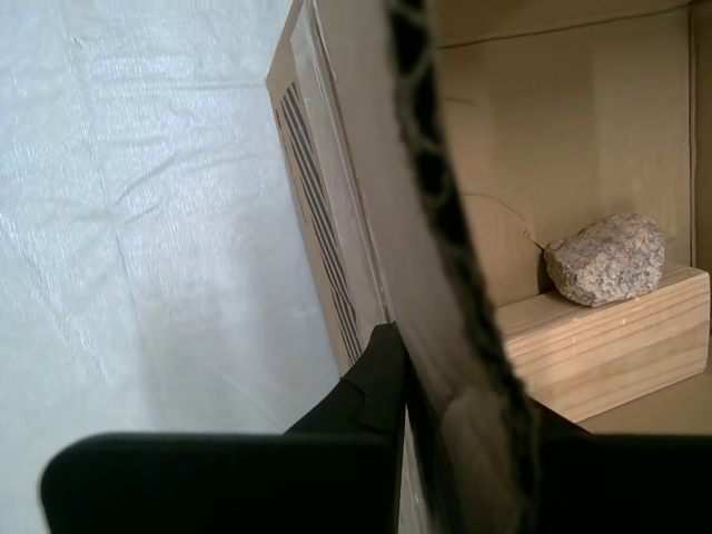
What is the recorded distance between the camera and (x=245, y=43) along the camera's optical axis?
263 mm

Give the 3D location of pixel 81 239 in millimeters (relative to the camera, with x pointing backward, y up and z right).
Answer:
(-239, 19, -155)

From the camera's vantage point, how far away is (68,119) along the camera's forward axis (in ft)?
0.786

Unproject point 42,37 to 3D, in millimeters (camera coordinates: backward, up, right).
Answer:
(-237, 129, -174)

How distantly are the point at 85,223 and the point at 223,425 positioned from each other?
0.448 ft

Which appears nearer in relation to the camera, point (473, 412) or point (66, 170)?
point (473, 412)

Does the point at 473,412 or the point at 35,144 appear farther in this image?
the point at 35,144

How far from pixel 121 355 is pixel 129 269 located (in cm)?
4.8

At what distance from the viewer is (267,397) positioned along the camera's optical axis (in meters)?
0.258

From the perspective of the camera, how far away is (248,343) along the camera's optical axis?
0.845ft

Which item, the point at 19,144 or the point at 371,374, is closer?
the point at 371,374

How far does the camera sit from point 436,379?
0.256 feet

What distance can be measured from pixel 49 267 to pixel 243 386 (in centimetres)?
12.3

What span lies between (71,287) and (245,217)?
100mm

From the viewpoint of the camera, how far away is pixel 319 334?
266 millimetres

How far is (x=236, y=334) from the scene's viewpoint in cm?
25.6

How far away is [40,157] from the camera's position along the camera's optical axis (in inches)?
9.27

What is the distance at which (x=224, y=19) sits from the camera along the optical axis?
260 mm

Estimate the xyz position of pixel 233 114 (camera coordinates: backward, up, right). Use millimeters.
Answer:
(-261, 96, -78)

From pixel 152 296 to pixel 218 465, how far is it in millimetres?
238

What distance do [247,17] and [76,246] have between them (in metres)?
0.168
